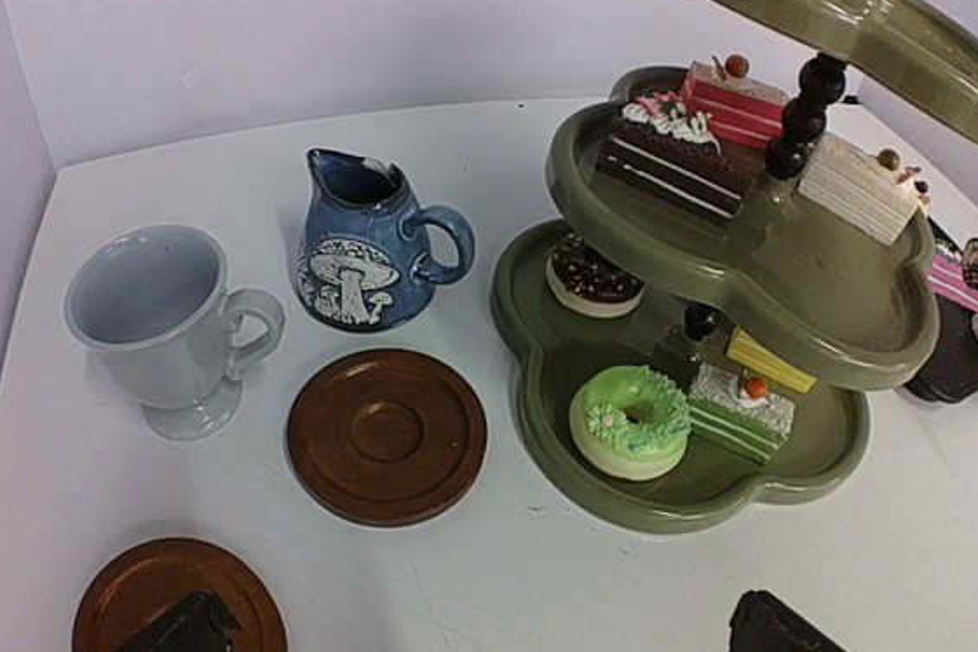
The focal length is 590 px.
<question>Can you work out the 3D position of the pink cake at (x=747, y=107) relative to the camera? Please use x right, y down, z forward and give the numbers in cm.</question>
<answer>[15.3, -12.7, 30.2]</answer>
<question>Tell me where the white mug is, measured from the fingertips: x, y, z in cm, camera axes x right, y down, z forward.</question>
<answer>[-18.4, -6.4, 20.1]</answer>
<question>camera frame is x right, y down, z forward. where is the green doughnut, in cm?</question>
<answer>[8.2, 4.9, 31.9]</answer>
